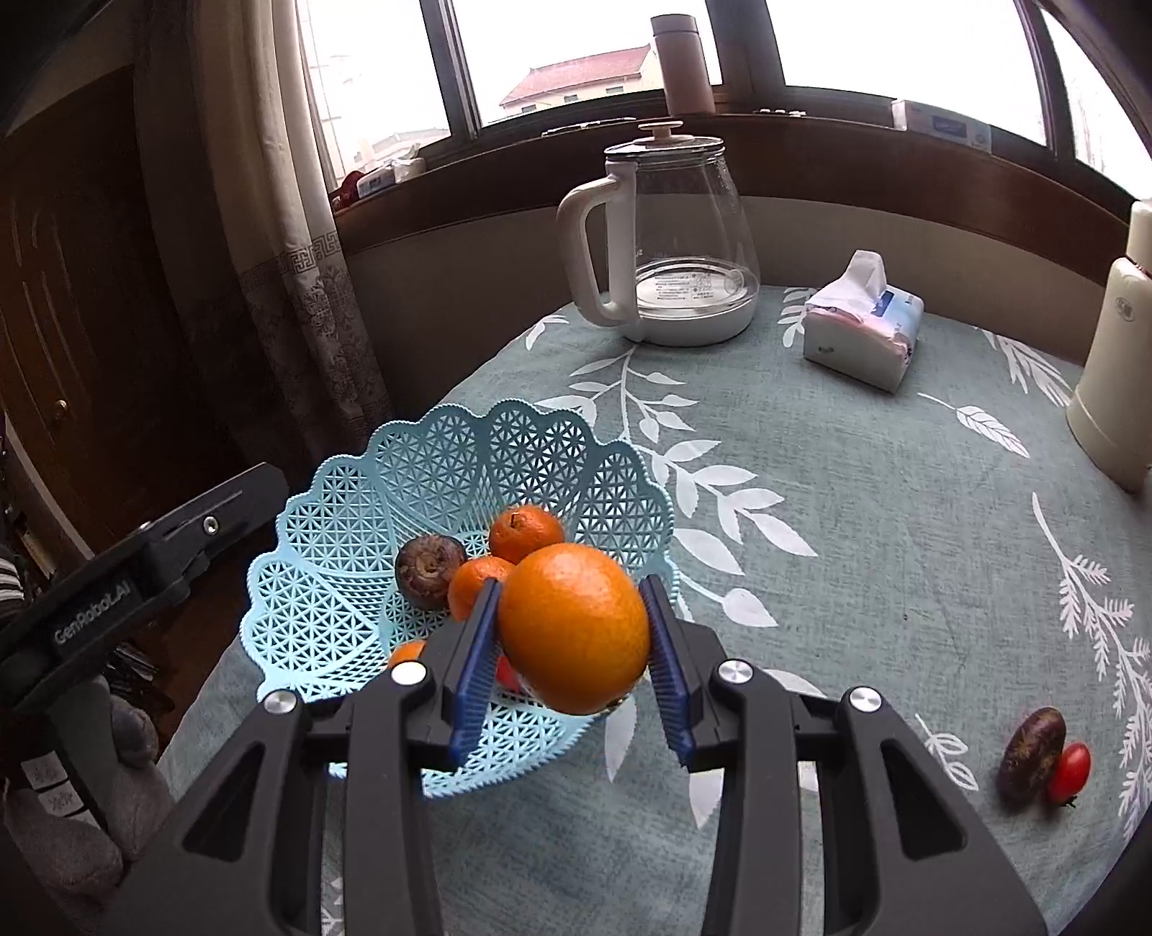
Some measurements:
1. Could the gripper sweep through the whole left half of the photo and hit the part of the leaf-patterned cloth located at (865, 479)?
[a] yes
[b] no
b
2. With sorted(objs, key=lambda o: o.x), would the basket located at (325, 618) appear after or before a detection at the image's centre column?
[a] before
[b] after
a
